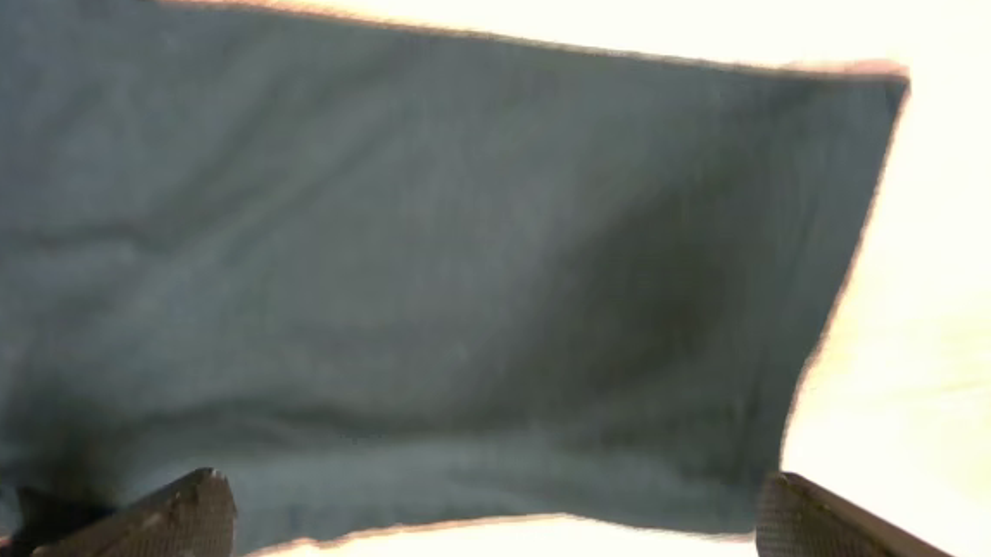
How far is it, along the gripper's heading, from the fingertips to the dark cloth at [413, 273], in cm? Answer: 21.1 cm
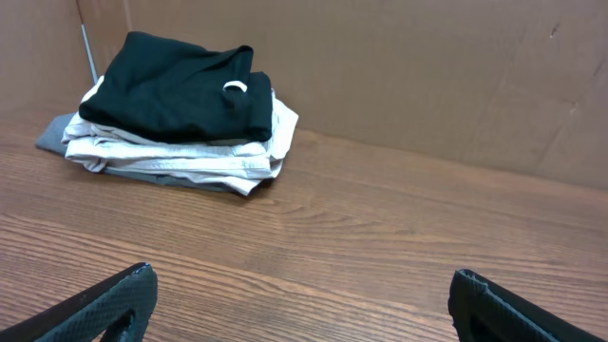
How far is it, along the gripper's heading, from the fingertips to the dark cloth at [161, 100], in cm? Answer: 31.6 cm
